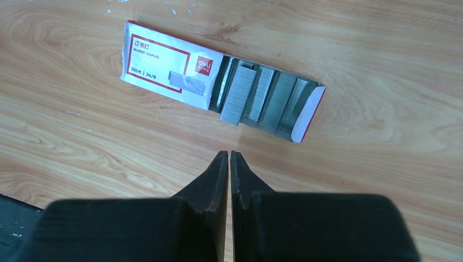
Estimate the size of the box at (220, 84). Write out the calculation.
Real span ~ 13.0 cm
Endpoints: (121, 52), (313, 115)
Span in the image = sqrt((313 - 121)**2 + (115 - 52)**2) = 202 px
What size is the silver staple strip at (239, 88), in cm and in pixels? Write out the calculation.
Real span ~ 3.5 cm
Endpoints: (228, 122), (247, 67)
Span in the image = sqrt((247 - 228)**2 + (122 - 67)**2) = 58 px
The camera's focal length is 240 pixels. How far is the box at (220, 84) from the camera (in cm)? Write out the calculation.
Distance from the camera = focal length * real span / span in the image = 240 * 13.0 / 202 = 15.4 cm
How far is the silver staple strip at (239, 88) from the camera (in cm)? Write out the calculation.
Distance from the camera = focal length * real span / span in the image = 240 * 3.5 / 58 = 14.5 cm
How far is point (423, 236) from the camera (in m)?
0.160
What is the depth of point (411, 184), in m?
0.151
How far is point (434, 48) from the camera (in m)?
0.126
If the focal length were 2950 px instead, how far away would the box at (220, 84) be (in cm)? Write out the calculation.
Distance from the camera = focal length * real span / span in the image = 2950 * 13.0 / 202 = 189.9 cm
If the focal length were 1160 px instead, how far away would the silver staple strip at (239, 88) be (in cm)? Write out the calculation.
Distance from the camera = focal length * real span / span in the image = 1160 * 3.5 / 58 = 70.0 cm
